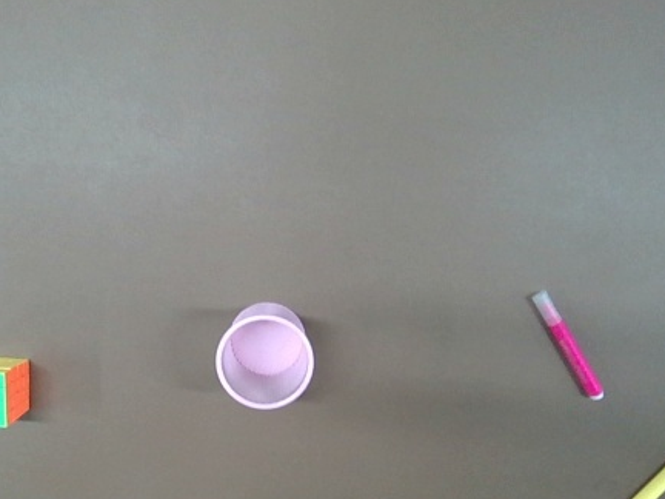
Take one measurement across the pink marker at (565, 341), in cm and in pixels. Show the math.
Real span ~ 13.1 cm
Edges: (537, 292), (598, 399)
Span in the image = sqrt((598 - 537)**2 + (399 - 292)**2) = 123 px
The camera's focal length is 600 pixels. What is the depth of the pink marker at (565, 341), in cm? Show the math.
Depth = focal length * real span / span in the image = 600 * 13.1 / 123 = 63.9 cm
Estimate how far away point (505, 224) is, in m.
0.609
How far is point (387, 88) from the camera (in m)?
0.593
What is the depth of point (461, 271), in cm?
62.0
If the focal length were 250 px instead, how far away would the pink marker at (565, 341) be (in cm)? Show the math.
Depth = focal length * real span / span in the image = 250 * 13.1 / 123 = 26.6 cm
